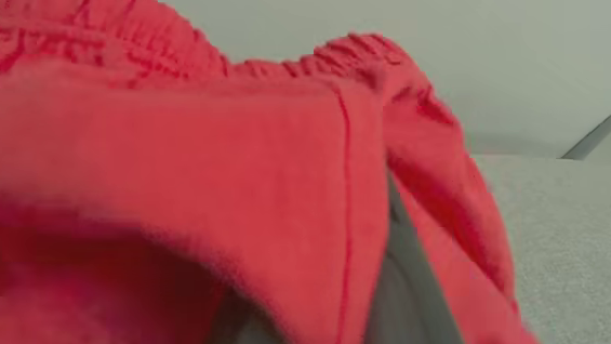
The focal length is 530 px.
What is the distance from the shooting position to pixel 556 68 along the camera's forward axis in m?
0.810

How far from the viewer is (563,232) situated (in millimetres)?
372

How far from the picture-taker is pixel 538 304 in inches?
11.93

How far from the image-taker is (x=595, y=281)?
13.59 inches

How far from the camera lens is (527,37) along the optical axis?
28.18 inches

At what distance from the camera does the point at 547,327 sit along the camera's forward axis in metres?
0.295

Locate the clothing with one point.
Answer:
(109,163)
